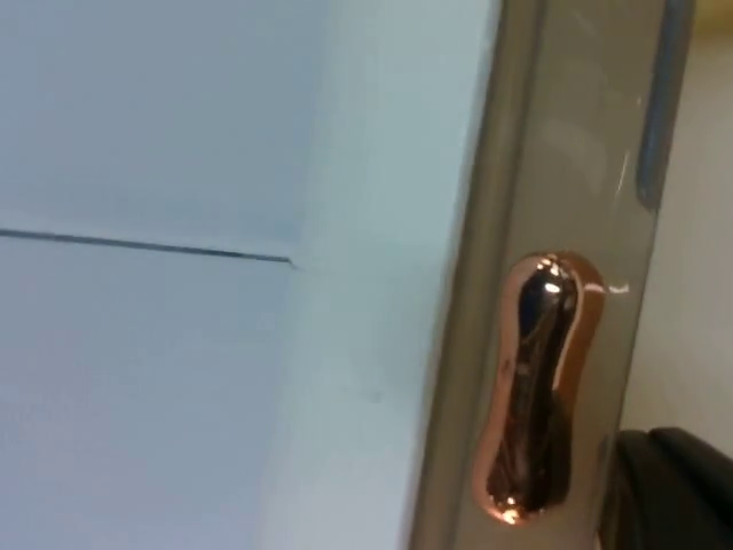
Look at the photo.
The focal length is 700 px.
Does the surface at (84, 344) fall at a range of less than 0.9 m from the camera? Reply YES or NO.
Answer: YES.
From this vantage point, how far off is the surface at (9, 197) (m)? Digits only.
Answer: 0.337
Find the depth of the surface at (254, 148). (in m) Digits only.
Answer: 0.427
Estimate the camera's range to the surface at (198, 358). (in m) Digits only.
Answer: 0.421
Find the distance between the surface at (80, 68) and the camera. (in m) Digits only.
Answer: 0.351
How far does the camera sit from the surface at (190, 136) (m)? Digits only.
Answer: 0.398
